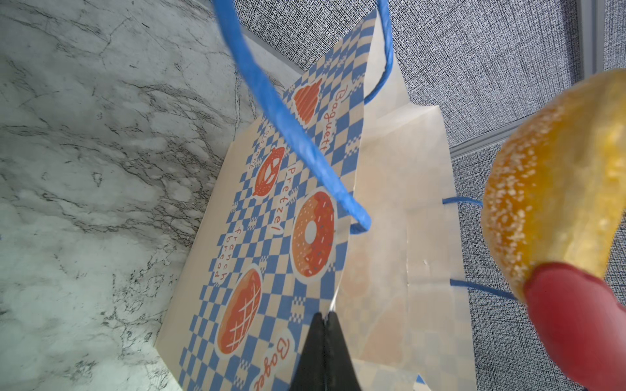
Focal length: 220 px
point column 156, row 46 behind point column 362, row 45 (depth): 18.3 cm
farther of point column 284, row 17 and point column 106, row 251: point column 284, row 17
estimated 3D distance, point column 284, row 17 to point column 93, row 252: 49.0 cm
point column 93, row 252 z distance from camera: 23.0 cm
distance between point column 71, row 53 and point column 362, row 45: 34.2 cm
